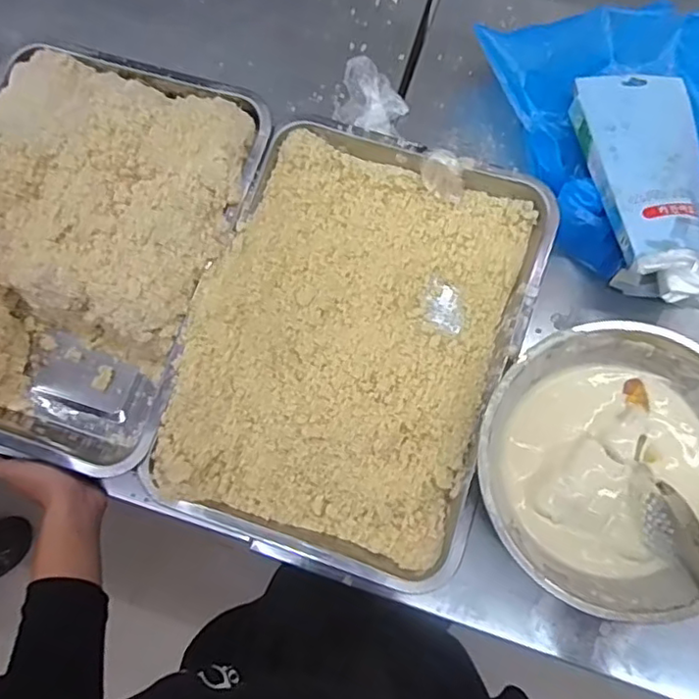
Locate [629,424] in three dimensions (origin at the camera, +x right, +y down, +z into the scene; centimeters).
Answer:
(24.3, 6.5, 53.0)

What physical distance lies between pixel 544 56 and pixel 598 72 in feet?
0.245

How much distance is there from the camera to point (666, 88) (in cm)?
58.5

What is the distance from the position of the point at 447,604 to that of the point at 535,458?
0.489 ft

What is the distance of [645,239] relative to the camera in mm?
511

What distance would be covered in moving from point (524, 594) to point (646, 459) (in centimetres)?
15.8

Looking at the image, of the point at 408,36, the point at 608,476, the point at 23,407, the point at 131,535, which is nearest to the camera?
the point at 608,476

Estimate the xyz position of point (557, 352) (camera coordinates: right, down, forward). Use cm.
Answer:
(17.6, 0.3, 51.9)

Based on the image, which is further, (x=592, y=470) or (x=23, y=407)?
(x=23, y=407)

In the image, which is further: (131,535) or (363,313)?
(131,535)

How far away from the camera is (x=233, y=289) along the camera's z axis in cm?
55.0

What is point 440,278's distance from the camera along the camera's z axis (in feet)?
1.939

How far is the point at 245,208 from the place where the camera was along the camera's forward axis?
0.573 m

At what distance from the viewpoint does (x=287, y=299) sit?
567mm

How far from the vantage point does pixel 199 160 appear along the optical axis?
55.3cm

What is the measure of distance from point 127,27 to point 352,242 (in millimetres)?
360

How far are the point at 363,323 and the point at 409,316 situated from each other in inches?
1.85

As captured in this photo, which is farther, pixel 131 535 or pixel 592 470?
pixel 131 535

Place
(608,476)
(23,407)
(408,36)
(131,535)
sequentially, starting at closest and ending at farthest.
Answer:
(608,476) < (23,407) < (408,36) < (131,535)

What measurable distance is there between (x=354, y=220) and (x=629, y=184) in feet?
0.819

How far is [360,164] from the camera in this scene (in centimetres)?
60.0

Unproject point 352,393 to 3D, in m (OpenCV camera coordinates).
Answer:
(0.003, 0.039, 0.546)

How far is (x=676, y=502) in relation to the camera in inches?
19.06
